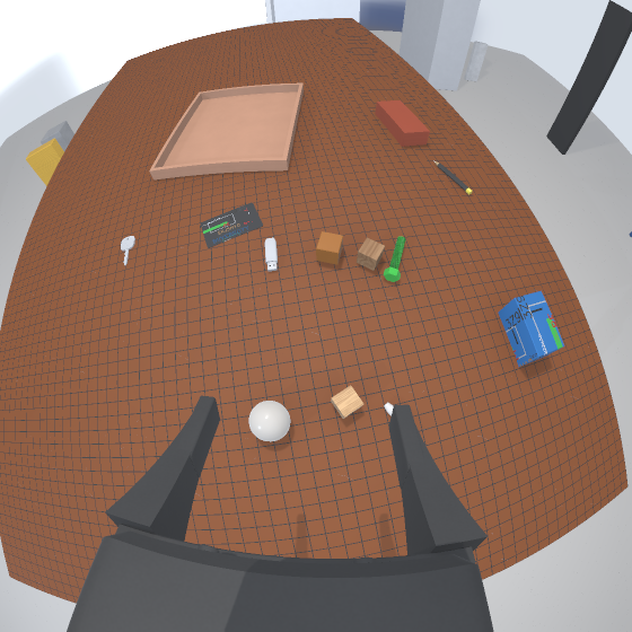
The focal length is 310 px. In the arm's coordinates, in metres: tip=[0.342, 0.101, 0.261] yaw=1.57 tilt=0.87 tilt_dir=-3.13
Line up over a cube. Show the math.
Cube: at (347, 402)
Going straight down, the gripper lands at: (315, 432)
Error right in the image ≈ 0.031 m
Error up in the image ≈ 0.031 m
Image right, in the arm's axes = (cos(yaw), sin(yaw)) = (cos(1.57), sin(1.57)) = (0.001, 1.000)
Image up, in the arm's axes = (-sin(yaw), cos(yaw)) = (-1.000, 0.001)
Move = error right × image right + error up × image up = 0.031 × (0.001, 1.000) + 0.031 × (-1.000, 0.001) = (-0.031, 0.031) m
Target = tip + move = (0.342, 0.101) + (-0.031, 0.031) = (0.311, 0.132) m
Length of the move = √((-0.031)² + 0.031²) = 0.044 m
Already lined up (within 0.02 m)? 0.044 ≥ 0.02, so no
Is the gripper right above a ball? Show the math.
Ball: at (269, 421)
Going straight down, the gripper lands at: (315, 432)
Error right in the image ≈ -0.044 m
Error up in the image ≈ 0.007 m
Image right, in the arm's axes = (cos(yaw), sin(yaw)) = (cos(1.57), sin(1.57)) = (0.001, 1.000)
Image up, in the arm's axes = (-sin(yaw), cos(yaw)) = (-1.000, 0.001)
Move = error right × image right + error up × image up = -0.044 × (0.001, 1.000) + 0.007 × (-1.000, 0.001) = (-0.007, -0.044) m
Target = tip + move = (0.342, 0.101) + (-0.007, -0.044) = (0.335, 0.057) m
Length of the move = √((-0.007)² + (-0.044)²) = 0.045 m
Lined up (within 0.02 m)? 0.045 ≥ 0.02, so no
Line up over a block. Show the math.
Block: at (328, 247)
Going straight down, the gripper lands at: (315, 432)
Error right in the image ≈ 0.009 m
Error up in the image ≈ 0.216 m
Image right, in the arm's axes = (cos(yaw), sin(yaw)) = (cos(1.57), sin(1.57)) = (0.001, 1.000)
Image up, in the arm's axes = (-sin(yaw), cos(yaw)) = (-1.000, 0.001)
Move = error right × image right + error up × image up = 0.009 × (0.001, 1.000) + 0.216 × (-1.000, 0.001) = (-0.216, 0.009) m
Target = tip + move = (0.342, 0.101) + (-0.216, 0.009) = (0.126, 0.110) m
Length of the move = √((-0.216)² + 0.009²) = 0.216 m
Already lined up (within 0.02 m)? 0.216 ≥ 0.02, so no
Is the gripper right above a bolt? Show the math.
Bolt: at (395, 261)
Going straight down, the gripper lands at: (315, 432)
Error right in the image ≈ 0.094 m
Error up in the image ≈ 0.208 m
Image right, in the arm's axes = (cos(yaw), sin(yaw)) = (cos(1.57), sin(1.57)) = (0.001, 1.000)
Image up, in the arm's axes = (-sin(yaw), cos(yaw)) = (-1.000, 0.001)
Move = error right × image right + error up × image up = 0.094 × (0.001, 1.000) + 0.208 × (-1.000, 0.001) = (-0.208, 0.094) m
Target = tip + move = (0.342, 0.101) + (-0.208, 0.094) = (0.134, 0.195) m
Length of the move = √((-0.208)² + 0.094²) = 0.228 m
Lined up (within 0.02 m)? 0.228 ≥ 0.02, so no
